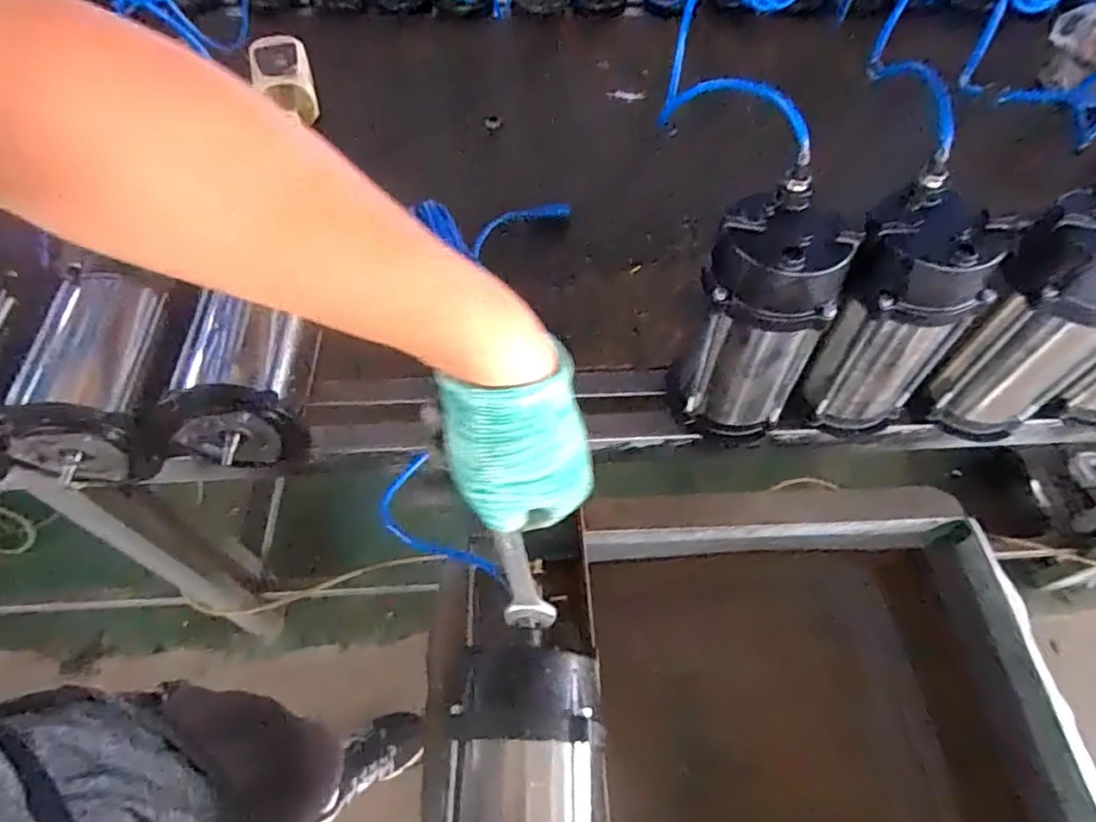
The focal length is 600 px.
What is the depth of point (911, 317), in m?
0.572
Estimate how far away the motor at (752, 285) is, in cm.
63.0
